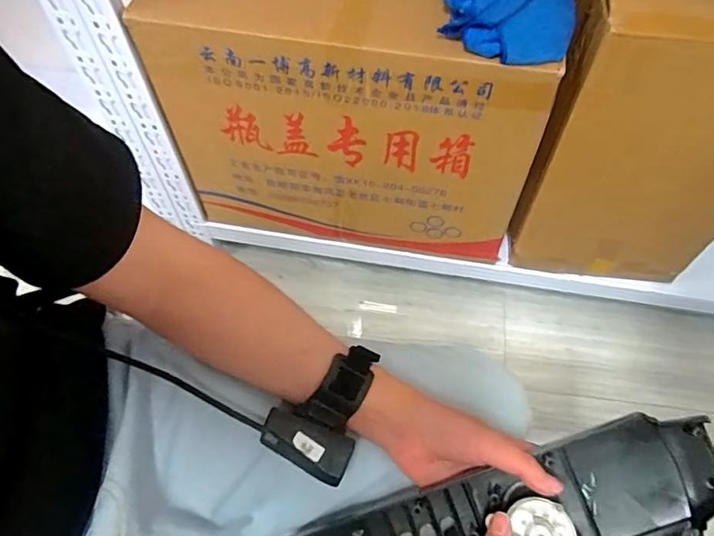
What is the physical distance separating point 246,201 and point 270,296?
0.595 meters

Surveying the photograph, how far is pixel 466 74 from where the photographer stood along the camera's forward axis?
25.08 inches

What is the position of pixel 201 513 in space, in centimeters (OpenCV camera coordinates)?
(-12.1, 19.2, 43.3)

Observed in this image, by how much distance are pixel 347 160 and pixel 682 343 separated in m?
0.797

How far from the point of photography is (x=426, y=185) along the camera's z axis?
0.841 metres

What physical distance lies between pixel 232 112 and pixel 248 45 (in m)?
0.132

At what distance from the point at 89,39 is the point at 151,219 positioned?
0.506 metres

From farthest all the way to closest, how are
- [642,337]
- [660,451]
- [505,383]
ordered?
[642,337], [505,383], [660,451]

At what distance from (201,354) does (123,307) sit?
68 mm

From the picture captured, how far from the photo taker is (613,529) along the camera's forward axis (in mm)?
399

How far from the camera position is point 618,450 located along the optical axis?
1.352ft

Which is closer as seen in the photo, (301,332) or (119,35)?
(301,332)

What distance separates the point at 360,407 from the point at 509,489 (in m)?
0.134

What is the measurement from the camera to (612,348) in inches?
41.95

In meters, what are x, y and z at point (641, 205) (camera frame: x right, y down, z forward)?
(0.468, -0.104, 0.821)

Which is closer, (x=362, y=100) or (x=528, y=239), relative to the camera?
(x=362, y=100)

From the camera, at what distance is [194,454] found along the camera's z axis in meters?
0.436

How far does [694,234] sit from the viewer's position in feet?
2.721

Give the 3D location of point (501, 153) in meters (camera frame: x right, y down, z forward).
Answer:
(0.222, -0.176, 0.773)

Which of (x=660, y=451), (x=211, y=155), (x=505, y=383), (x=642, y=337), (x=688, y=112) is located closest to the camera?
(x=660, y=451)

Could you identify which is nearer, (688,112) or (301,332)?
(301,332)

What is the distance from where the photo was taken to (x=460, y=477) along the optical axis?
1.388 ft

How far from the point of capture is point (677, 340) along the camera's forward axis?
105.2 cm
